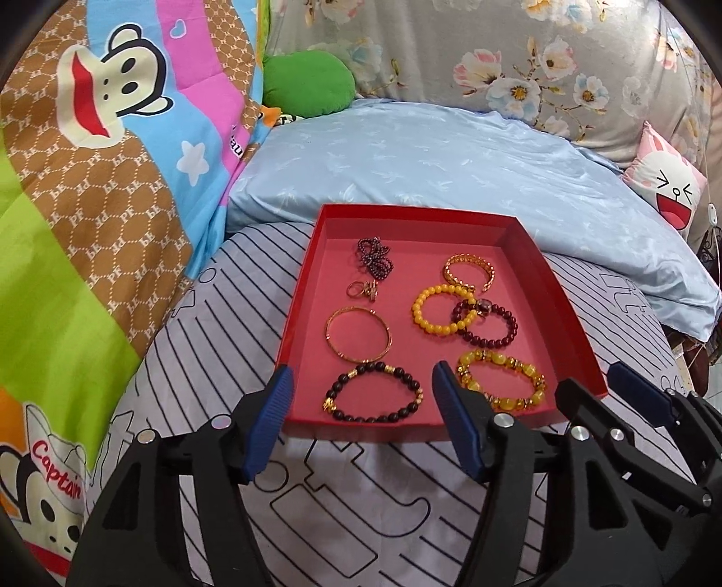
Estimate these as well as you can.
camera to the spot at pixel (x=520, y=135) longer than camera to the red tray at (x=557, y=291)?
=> Yes
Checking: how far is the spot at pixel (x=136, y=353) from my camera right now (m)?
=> The camera is 0.208m from the spot at pixel (x=136, y=353).
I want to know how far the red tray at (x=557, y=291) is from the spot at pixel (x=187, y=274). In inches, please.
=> The distance is about 16.1in.
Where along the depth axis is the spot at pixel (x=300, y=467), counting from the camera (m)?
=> The depth is 0.161m.
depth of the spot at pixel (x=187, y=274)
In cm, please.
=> I'd estimate 29.5cm.
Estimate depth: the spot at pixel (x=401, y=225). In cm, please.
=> I'd say 31.7cm.
